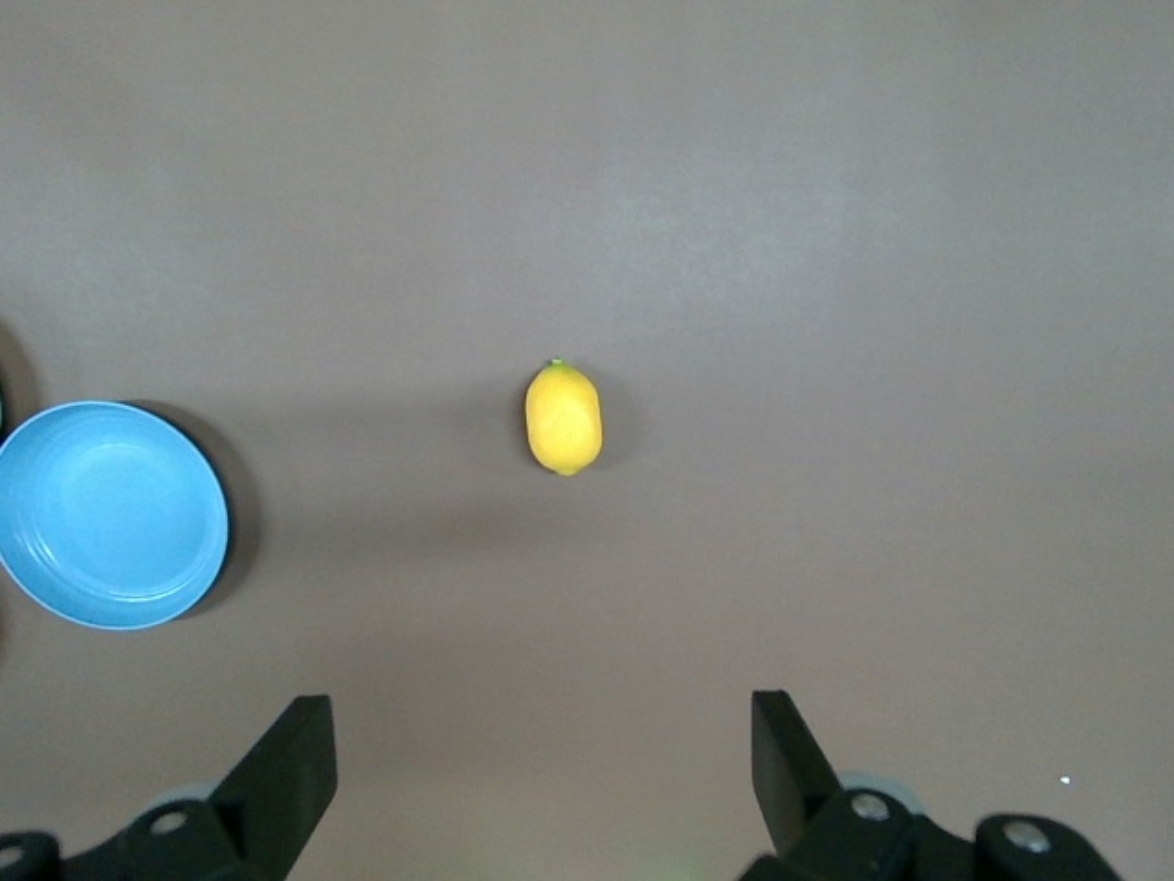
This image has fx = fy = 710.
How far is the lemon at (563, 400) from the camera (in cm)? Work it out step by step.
Real span ≈ 8.9 cm
Edges: (563, 360), (563, 474)
Span in pixels = 474 - 360 = 114 px
Distance = focal length · real span / span in pixels = 710 · 8.9 / 114 = 55.4 cm
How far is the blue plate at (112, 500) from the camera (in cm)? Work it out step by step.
Real span ≈ 19.5 cm
Edges: (114, 402), (114, 628)
Span in pixels = 628 - 402 = 226 px
Distance = focal length · real span / span in pixels = 710 · 19.5 / 226 = 61.3 cm
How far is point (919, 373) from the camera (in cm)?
59.4
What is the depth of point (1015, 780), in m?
0.664
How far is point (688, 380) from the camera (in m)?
0.594
